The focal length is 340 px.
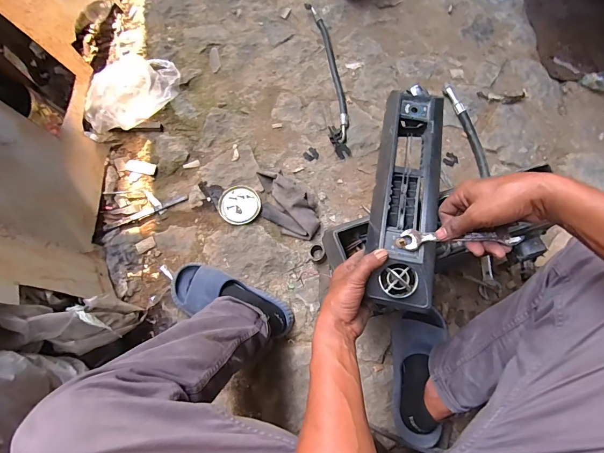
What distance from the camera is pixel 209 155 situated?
936 mm

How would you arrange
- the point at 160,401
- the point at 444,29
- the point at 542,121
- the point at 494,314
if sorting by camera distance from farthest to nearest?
the point at 444,29 > the point at 542,121 > the point at 494,314 > the point at 160,401

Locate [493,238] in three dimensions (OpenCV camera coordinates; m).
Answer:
(0.238, 0.015, 0.426)

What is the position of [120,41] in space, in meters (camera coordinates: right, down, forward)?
(-0.559, -0.571, 1.056)

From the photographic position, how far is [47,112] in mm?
846

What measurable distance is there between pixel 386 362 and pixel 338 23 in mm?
1002

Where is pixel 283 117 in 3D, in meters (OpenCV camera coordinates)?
(-0.053, -0.312, 0.983)

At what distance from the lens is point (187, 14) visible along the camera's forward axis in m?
1.087

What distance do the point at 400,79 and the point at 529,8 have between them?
1.563ft

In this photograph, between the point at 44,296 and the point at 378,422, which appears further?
the point at 378,422

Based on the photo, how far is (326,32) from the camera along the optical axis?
1.044m

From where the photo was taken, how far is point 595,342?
1.307 ft

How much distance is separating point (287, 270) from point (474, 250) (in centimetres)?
48.6

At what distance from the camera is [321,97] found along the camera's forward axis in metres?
1.002

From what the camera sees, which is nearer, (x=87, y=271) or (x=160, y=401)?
(x=160, y=401)

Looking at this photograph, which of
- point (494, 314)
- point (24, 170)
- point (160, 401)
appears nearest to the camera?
point (160, 401)

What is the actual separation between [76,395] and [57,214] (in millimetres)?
553

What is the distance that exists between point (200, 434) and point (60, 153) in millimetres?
751

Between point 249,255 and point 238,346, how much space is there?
29.0 cm

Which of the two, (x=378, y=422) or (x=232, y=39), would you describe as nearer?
(x=378, y=422)

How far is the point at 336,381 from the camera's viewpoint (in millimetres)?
394

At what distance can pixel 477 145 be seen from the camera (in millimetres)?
937

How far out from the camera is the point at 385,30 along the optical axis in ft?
3.477
